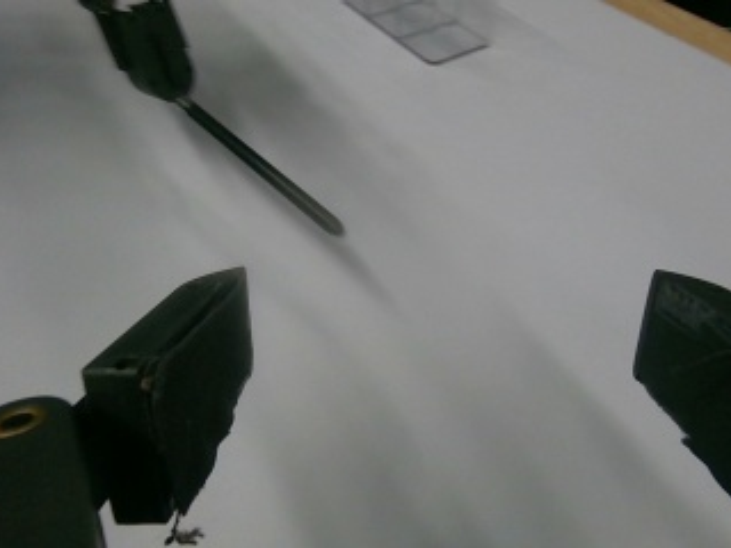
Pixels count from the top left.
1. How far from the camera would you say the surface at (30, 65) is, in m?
0.356
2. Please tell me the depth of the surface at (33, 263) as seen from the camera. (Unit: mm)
248
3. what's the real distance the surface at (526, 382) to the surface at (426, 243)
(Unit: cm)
8.6
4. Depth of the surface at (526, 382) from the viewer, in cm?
20.5
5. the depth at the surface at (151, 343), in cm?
7.0
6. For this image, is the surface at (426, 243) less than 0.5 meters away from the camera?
Yes
